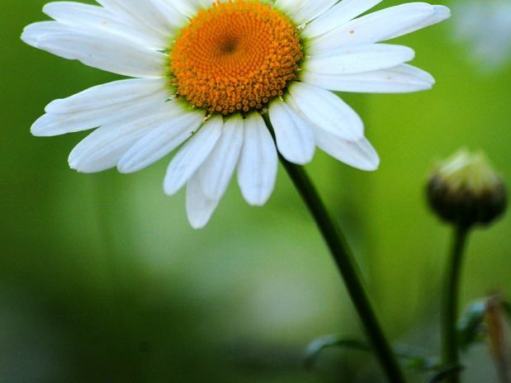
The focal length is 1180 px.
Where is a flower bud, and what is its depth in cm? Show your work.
Location: (466, 190)
Edges: (432, 172), (504, 209)
Span in pixels = √((504 − 432)² + (209 − 172)²) = 81 px
Actual span ≈ 1.2 cm
Distance from the camera = focal length × actual span / span in pixels = 1180 × 1.2 / 81 = 17.5 cm
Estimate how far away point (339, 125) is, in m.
0.143
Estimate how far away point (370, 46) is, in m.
0.147
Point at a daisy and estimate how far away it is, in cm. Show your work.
Location: (228, 46)
Edges: (32, 127), (445, 9)
Span in pixels = √((445 − 32)² + (127 − 9)²) = 430 px
Actual span ≈ 5.7 cm
Distance from the camera = focal length × actual span / span in pixels = 1180 × 5.7 / 430 = 15.6 cm
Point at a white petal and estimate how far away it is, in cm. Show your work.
Location: (95, 49)
Edges: (24, 30), (164, 66)
Span in pixels = √((164 − 24)² + (66 − 30)²) = 145 px
Actual span ≈ 1.9 cm
Distance from the camera = focal length × actual span / span in pixels = 1180 × 1.9 / 145 = 15.5 cm
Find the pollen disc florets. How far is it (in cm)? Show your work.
Location: (234, 57)
Edges: (172, 78), (298, 37)
Span in pixels = √((298 − 172)² + (78 − 37)²) = 133 px
Actual span ≈ 1.8 cm
Distance from the camera = focal length × actual span / span in pixels = 1180 × 1.8 / 133 = 16.0 cm
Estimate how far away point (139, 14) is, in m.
0.160
